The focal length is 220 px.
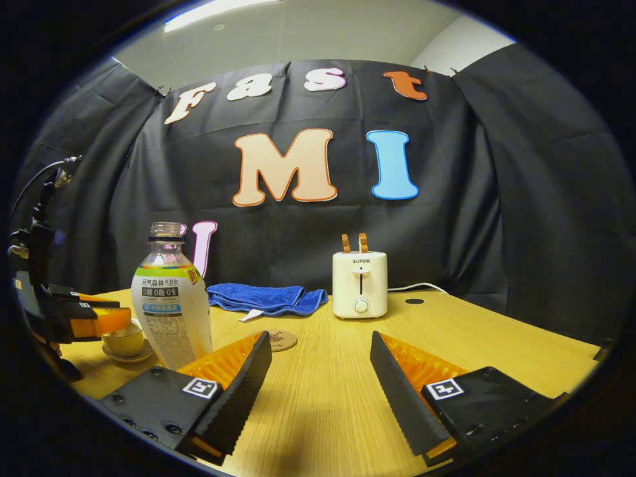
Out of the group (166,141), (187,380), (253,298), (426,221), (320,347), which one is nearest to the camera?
(187,380)

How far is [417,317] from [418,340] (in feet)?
0.431

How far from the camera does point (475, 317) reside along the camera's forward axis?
0.378m

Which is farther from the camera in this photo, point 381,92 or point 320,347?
point 381,92

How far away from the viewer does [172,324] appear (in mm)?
111

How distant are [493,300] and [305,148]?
114.3 cm

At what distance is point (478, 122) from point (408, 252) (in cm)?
90.5

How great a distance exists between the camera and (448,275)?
0.764 meters

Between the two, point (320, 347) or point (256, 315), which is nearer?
point (320, 347)

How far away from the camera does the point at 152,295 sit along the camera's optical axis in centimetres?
10.6

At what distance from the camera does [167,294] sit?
0.370ft

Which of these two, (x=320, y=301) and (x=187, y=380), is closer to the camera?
(x=187, y=380)

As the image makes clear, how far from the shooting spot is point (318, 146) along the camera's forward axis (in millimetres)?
769

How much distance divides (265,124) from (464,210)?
38.15 inches

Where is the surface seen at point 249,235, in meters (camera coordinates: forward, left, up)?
(0.804, 0.272, 0.014)

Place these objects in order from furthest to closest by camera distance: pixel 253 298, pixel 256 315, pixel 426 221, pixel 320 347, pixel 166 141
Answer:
pixel 166 141, pixel 426 221, pixel 253 298, pixel 256 315, pixel 320 347

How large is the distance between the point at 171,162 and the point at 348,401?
1243 mm

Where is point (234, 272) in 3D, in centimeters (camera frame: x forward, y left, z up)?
(81.4, 34.5, -15.8)

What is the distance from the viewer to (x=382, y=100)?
776 millimetres

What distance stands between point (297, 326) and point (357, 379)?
0.762ft

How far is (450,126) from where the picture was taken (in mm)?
736

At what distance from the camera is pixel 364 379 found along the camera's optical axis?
22.4 cm

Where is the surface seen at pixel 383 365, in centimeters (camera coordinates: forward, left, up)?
(10.7, -4.1, -9.1)
